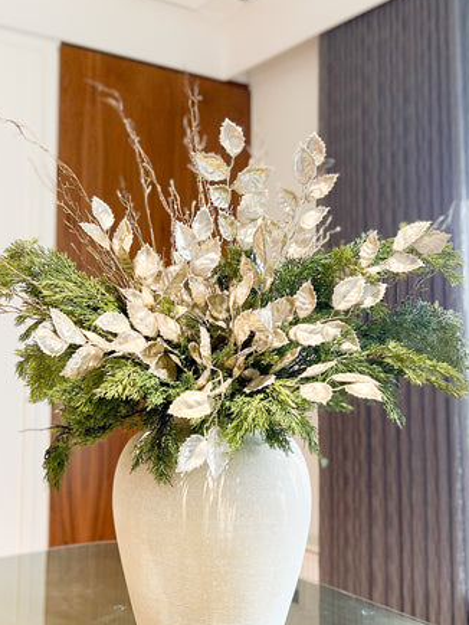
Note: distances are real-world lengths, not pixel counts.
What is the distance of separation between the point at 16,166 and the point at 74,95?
36 cm

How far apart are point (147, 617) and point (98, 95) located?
2.39 meters

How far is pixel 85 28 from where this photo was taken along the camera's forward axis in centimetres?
304

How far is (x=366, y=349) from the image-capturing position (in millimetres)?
1072

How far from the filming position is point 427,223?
3.36 feet

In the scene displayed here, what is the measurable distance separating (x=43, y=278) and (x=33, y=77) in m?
2.13

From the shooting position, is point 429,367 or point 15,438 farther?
point 15,438

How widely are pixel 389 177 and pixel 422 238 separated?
169 centimetres

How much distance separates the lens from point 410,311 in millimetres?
1146

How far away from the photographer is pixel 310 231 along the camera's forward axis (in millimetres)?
1083

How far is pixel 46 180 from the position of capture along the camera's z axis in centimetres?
291

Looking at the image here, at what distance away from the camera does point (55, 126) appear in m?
2.99

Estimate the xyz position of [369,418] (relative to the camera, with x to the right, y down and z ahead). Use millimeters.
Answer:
(428, 336, 2665)

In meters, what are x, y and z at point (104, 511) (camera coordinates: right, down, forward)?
(-0.48, 0.72, 3.04)

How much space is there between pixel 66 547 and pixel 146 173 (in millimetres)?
1678

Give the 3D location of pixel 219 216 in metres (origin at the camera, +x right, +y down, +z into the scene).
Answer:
(-0.02, -0.12, 1.07)

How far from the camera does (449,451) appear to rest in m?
2.42

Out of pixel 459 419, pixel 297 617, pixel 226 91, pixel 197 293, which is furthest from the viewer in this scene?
pixel 226 91

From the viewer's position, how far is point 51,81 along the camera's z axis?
298 cm

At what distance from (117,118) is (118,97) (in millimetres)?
82

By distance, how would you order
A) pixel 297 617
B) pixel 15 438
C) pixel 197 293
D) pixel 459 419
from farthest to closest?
pixel 15 438, pixel 459 419, pixel 297 617, pixel 197 293

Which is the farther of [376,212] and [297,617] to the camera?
[376,212]

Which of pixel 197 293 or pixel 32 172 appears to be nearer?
pixel 197 293
